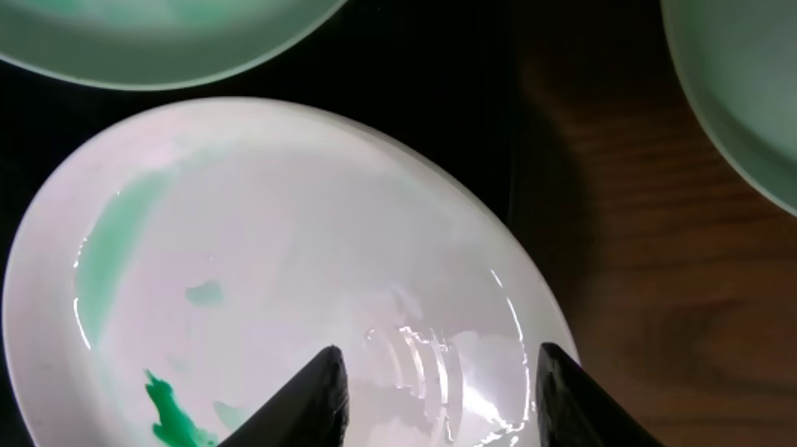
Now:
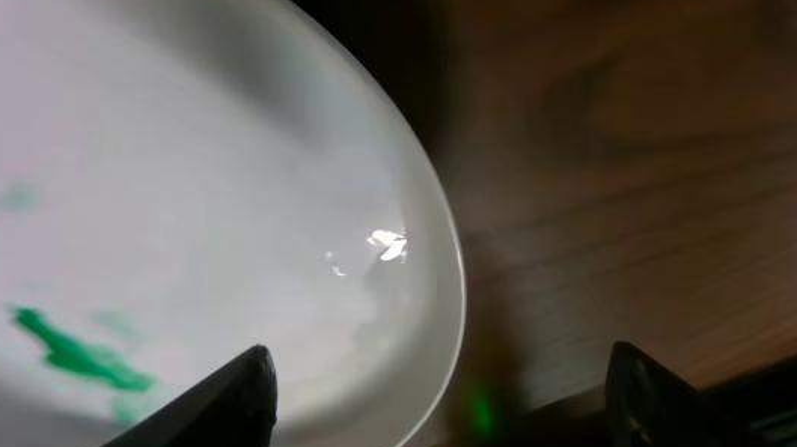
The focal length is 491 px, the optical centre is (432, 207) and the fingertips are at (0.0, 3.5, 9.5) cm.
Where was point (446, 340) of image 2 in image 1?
out of view
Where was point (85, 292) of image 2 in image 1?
[216, 384]
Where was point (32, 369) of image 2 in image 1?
[139, 433]
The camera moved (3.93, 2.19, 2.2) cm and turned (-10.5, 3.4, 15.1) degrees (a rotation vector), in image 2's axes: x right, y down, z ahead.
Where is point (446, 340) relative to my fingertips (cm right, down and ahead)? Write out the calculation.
In image 1: out of view, so can't triangulate
Depth: about 14.3 cm
Right of the camera = (x - centre x) * depth / focal length = (446 - 432) * 14.3 / 491 = 0.4 cm
Down from the camera = (y - centre y) * depth / focal length = (340 - 207) * 14.3 / 491 = 3.9 cm
From the fingertips = (right, down, depth) - fingertips = (0.4, 3.9, 14.3) - (0.0, 3.5, 9.5) = (0.4, 0.4, 4.8) cm
Is that point where the fingertips would close? no
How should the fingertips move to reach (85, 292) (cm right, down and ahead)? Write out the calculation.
In image 1: (216, 384)
Lens distortion: small
With the camera's turn undone = (216, 384) rotated by (10.5, -3.4, -15.1) degrees = (235, 343)
Parallax in x = 235 - 85 = 150 px
Pixels from centre = 235 - 432 = -197 px
Depth = (focal length * move right - pixels from centre * move ahead) / parallax = (491 * 3.93 - (-197) * 2.2) / 150 = (1929.63 - (-433.4)) / 150 = 2363.03 / 150 = 15.8 cm
Right of the camera: about -11.4 cm
Down from the camera: about 2.8 cm
From the fingertips = (right, down, depth) - fingertips = (-11.4, 2.8, 15.8) - (0.0, 3.5, 9.5) = (-11.4, -0.7, 6.3) cm
Is that point where the fingertips would close? no
